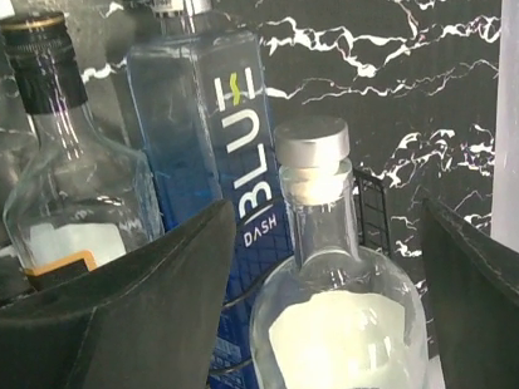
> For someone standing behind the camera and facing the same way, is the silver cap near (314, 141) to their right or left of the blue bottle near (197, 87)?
right
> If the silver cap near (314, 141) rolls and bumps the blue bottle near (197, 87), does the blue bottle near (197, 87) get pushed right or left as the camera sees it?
left
